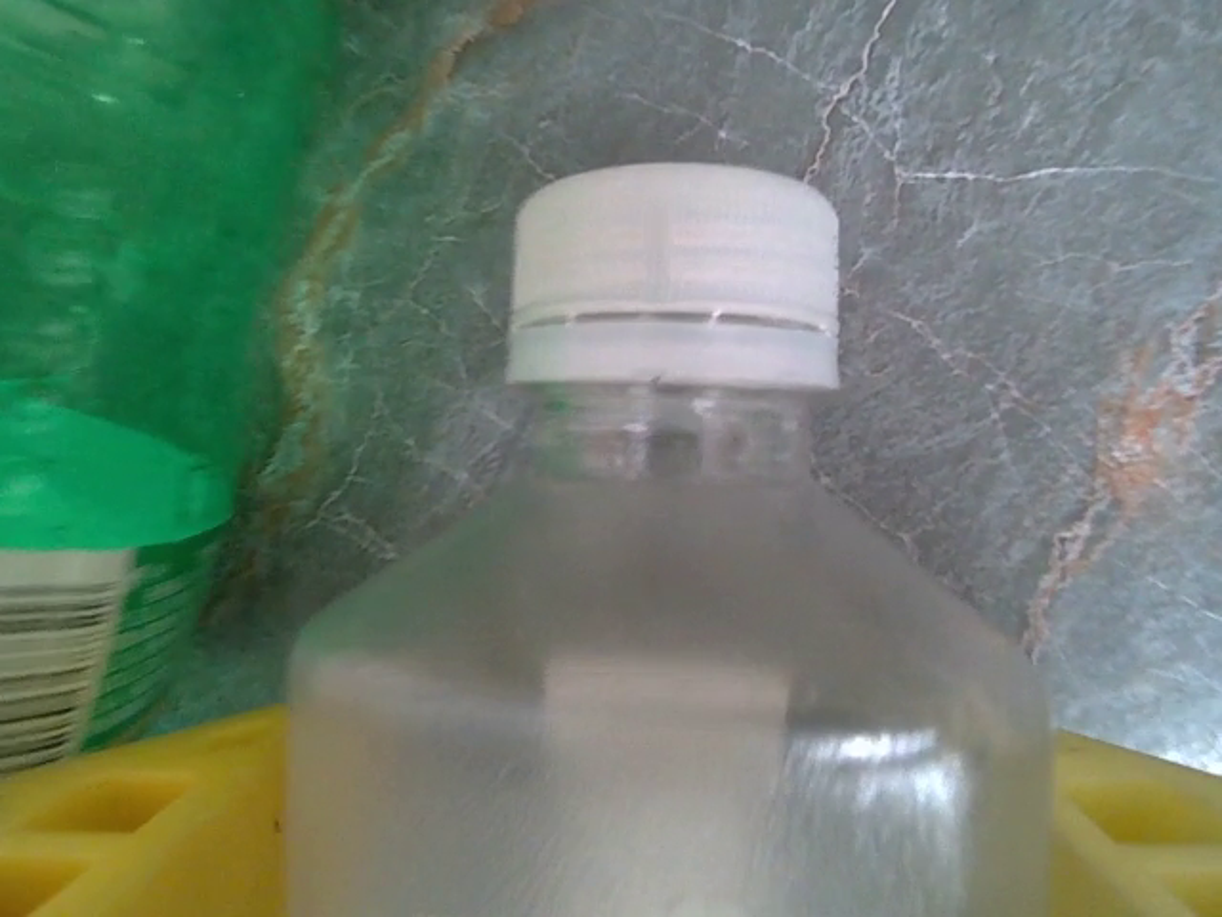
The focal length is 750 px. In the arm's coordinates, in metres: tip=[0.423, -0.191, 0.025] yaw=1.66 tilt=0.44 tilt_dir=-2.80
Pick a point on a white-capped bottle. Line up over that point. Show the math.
White-capped bottle: pixel (587, 772)
Where the gripper would land: (611, 738)
Offset right in the image ≈ 0.003 m
Offset up in the image ≈ 0.013 m, ignoring height (the point only appears below the landing spot because of the viewpoint)
Image right, in the arm's axes = (cos(yaw), sin(yaw)) = (cos(1.66), sin(1.66)) = (-0.089, 0.996)
Image up, in the arm's axes = (-sin(yaw), cos(yaw)) = (-0.996, -0.089)
Move = offset right × image right + offset up × image up = 0.003 × (-0.089, 0.996) + 0.013 × (-0.996, -0.089) = (-0.013, 0.002) m
Target = tip + move = (0.423, -0.191) + (-0.013, 0.002) = (0.410, -0.189) m
Length of the move = √((-0.013)² + 0.002²) = 0.013 m
Lined up before the move (within 0.02 m)? 0.013 < 0.02, so yes
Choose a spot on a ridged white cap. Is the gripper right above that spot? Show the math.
Ridged white cap: pixel (673, 295)
Where the gripper would land: (611, 738)
Offset right in the image ≈ 0.010 m
Offset up in the image ≈ 0.050 m
Image right, in the arm's axes = (cos(yaw), sin(yaw)) = (cos(1.66), sin(1.66)) = (-0.089, 0.996)
Image up, in the arm's axes = (-sin(yaw), cos(yaw)) = (-0.996, -0.089)
Move = offset right × image right + offset up × image up = 0.010 × (-0.089, 0.996) + 0.050 × (-0.996, -0.089) = (-0.051, 0.006) m
Target = tip + move = (0.423, -0.191) + (-0.051, 0.006) = (0.372, -0.185) m
Length of the move = √((-0.051)² + 0.006²) = 0.051 m
Lined up (within 0.02 m)? 0.051 ≥ 0.02, so no
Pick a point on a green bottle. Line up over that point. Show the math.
Green bottle: pixel (155, 115)
Where the gripper would land: (611, 738)
Offset right in the image ≈ -0.041 m
Offset up in the image ≈ 0.070 m
Image right, in the arm's axes = (cos(yaw), sin(yaw)) = (cos(1.66), sin(1.66)) = (-0.089, 0.996)
Image up, in the arm's axes = (-sin(yaw), cos(yaw)) = (-0.996, -0.089)
Move = offset right × image right + offset up × image up = -0.041 × (-0.089, 0.996) + 0.070 × (-0.996, -0.089) = (-0.066, -0.047) m
Target = tip + move = (0.423, -0.191) + (-0.066, -0.047) = (0.357, -0.238) m
Length of the move = √((-0.066)² + (-0.047)²) = 0.081 m
Lined up before the move (within 0.02 m)? 0.081 ≥ 0.02, so no
